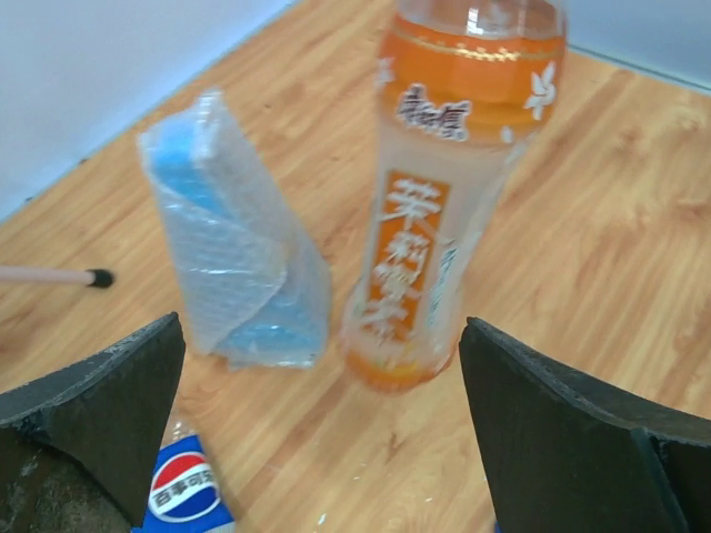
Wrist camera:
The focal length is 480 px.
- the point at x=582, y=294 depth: 42.6 cm
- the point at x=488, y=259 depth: 45.2 cm
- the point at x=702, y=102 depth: 53.6 cm
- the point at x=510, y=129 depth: 14.1 cm
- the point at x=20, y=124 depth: 52.2 cm
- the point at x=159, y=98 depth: 63.3 cm
